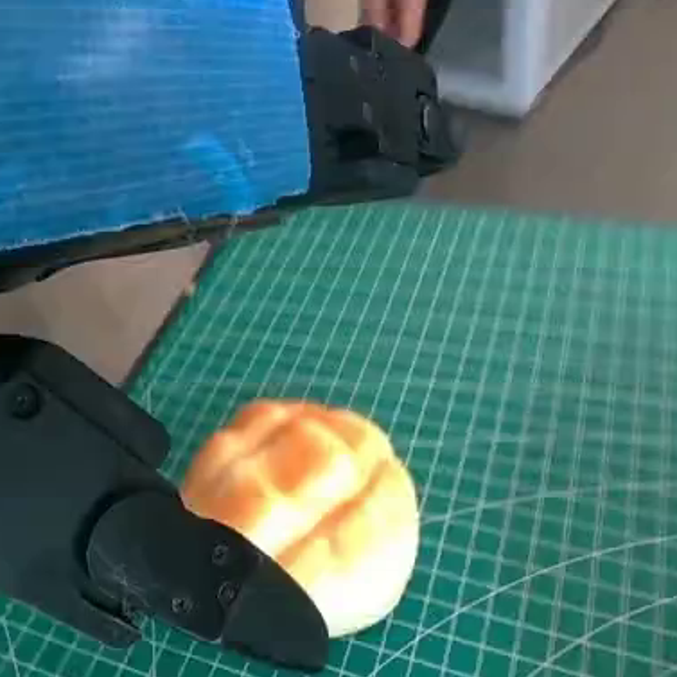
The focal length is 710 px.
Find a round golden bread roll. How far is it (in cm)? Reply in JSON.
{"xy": [304, 478], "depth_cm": 20.8}
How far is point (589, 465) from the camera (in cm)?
24.8
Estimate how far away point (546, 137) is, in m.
1.650
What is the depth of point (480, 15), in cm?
153.7
